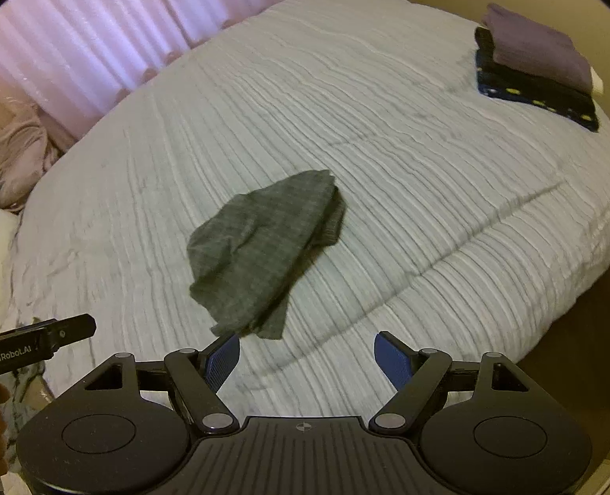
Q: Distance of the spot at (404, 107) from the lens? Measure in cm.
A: 53.5 cm.
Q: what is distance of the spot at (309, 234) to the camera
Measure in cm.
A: 43.5 cm.
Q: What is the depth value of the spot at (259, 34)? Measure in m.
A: 0.882 m.
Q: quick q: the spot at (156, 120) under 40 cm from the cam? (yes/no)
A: No.
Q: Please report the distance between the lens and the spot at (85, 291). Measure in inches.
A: 22.2 in.
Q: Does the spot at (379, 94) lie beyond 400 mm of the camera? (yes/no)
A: Yes.
